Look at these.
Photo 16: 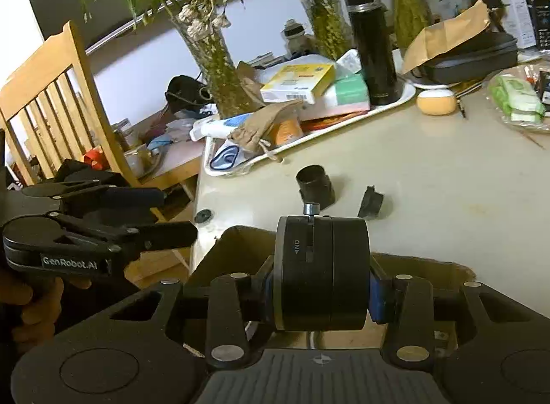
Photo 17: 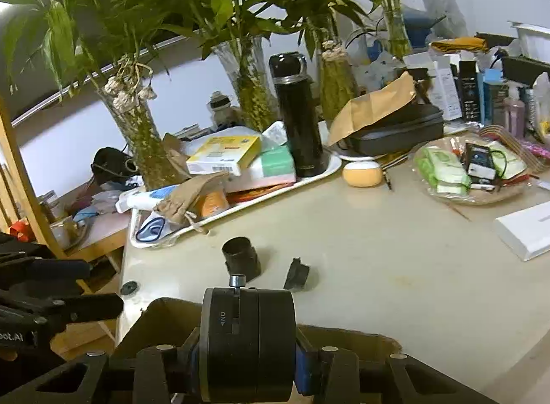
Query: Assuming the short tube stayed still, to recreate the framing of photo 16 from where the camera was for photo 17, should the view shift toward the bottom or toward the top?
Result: Toward the bottom
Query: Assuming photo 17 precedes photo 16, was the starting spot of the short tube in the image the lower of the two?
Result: Yes
